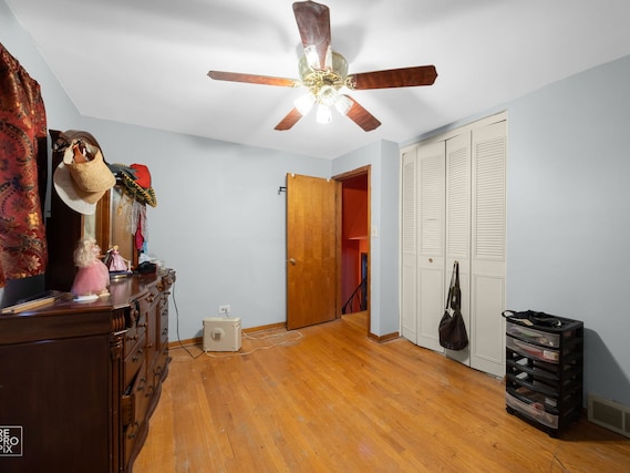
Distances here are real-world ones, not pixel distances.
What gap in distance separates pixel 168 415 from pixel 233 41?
2.45 m

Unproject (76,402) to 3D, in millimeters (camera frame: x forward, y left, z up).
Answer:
(1178, 1001, -704)

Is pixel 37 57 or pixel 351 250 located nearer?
pixel 37 57

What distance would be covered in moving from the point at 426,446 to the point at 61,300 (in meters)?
2.11

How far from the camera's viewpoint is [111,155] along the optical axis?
271cm

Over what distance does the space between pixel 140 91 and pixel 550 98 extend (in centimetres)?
316

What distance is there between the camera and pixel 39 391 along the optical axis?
45.4 inches

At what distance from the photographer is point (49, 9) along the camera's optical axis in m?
1.42

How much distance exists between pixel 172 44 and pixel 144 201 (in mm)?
1373

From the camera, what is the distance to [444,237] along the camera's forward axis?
2633 mm

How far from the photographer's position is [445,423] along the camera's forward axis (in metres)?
1.70

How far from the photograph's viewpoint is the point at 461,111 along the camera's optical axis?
7.59 feet

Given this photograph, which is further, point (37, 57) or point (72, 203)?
point (37, 57)

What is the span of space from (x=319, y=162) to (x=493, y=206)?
2.37 m

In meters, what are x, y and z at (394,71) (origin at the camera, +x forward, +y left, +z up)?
(1.33, -0.42, 0.85)

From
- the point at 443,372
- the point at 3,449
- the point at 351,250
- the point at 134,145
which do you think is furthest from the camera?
the point at 351,250

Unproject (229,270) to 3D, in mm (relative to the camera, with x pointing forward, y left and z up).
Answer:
(3262, 1017, -417)

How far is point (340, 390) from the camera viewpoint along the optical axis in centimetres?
212

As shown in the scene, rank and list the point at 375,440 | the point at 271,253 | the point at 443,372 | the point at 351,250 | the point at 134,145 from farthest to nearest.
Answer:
the point at 351,250, the point at 271,253, the point at 134,145, the point at 443,372, the point at 375,440

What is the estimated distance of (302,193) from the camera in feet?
11.8

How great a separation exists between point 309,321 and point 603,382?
2.82 m

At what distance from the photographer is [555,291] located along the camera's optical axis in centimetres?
185

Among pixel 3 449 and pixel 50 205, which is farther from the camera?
pixel 50 205
